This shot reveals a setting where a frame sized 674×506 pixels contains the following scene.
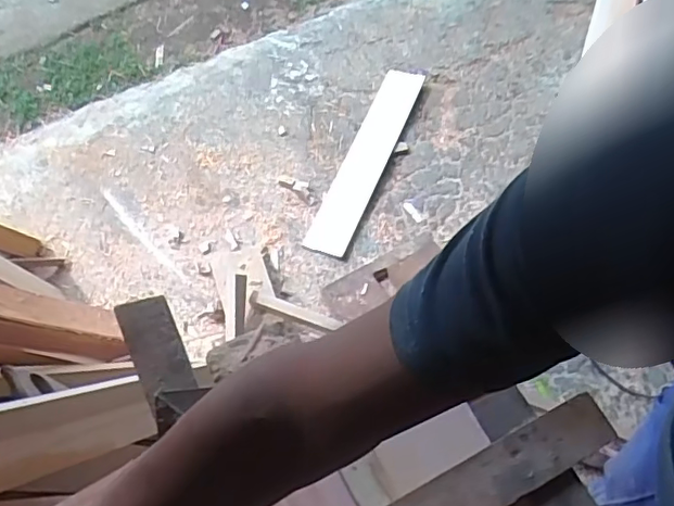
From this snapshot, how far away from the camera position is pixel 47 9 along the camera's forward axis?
2.086m

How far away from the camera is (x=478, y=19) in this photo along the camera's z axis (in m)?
1.942

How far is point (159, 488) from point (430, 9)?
1819 mm

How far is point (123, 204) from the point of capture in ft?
5.292

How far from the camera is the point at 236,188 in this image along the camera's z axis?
1.641 m

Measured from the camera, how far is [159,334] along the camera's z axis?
70.1 cm

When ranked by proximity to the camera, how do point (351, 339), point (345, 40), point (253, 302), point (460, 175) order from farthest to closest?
point (345, 40)
point (460, 175)
point (253, 302)
point (351, 339)

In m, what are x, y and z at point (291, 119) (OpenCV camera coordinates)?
(-0.127, -0.371, 1.748)

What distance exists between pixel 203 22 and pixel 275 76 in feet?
1.365

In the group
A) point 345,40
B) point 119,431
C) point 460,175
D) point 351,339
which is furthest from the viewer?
point 345,40

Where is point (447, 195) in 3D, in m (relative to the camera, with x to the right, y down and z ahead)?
(0.289, -0.148, 1.633)

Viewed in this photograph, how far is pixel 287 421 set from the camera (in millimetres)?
346

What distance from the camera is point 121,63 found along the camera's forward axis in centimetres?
192.1

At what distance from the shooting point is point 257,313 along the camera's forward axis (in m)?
1.421

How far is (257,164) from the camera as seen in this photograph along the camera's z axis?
5.535 ft

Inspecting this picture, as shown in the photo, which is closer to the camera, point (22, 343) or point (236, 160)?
point (22, 343)

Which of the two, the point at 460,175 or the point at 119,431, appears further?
the point at 460,175

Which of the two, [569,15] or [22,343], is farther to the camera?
[569,15]

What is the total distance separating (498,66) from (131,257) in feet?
3.812

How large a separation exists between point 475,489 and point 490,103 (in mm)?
1434

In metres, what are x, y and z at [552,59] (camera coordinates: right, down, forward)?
(0.643, -0.577, 1.864)

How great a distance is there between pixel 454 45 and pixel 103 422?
4.857ft

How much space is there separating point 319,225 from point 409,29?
725mm
